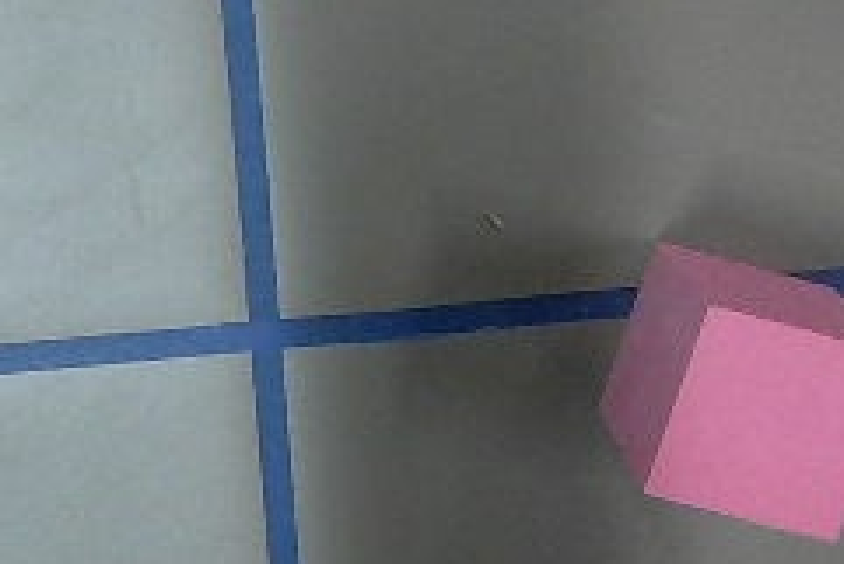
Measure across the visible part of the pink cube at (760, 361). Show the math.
Real size: about 7.5 cm
Endpoints: (711, 510), (788, 277)
Size in the image = sqrt((788 - 711)^2 + (510 - 277)^2) = 245 px
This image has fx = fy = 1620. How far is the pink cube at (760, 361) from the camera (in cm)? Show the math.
Depth = focal length * real size / size in the image = 1620 * 7.5 / 245 = 49.6 cm
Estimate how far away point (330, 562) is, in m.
0.531
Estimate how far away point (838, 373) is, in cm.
46.4
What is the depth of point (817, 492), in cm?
47.0
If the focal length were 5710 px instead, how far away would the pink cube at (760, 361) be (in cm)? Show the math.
Depth = focal length * real size / size in the image = 5710 * 7.5 / 245 = 174.8 cm
